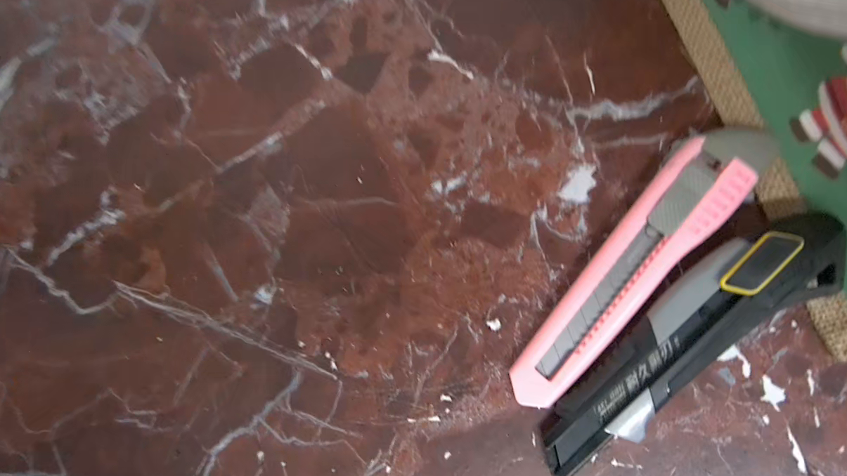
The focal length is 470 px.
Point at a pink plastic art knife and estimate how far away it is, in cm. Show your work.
Position in the image: (703, 182)
Endpoints: (514, 392), (751, 129)
Apparent span = √((751 − 514)² + (392 − 129)²) = 354 px
Actual span ≈ 15.7 cm
Distance from the camera = focal length × actual span ÷ apparent span = 470 × 15.7 ÷ 354 = 20.8 cm
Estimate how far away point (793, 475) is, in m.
0.21
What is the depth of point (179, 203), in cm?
27.1
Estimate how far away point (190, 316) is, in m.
0.26
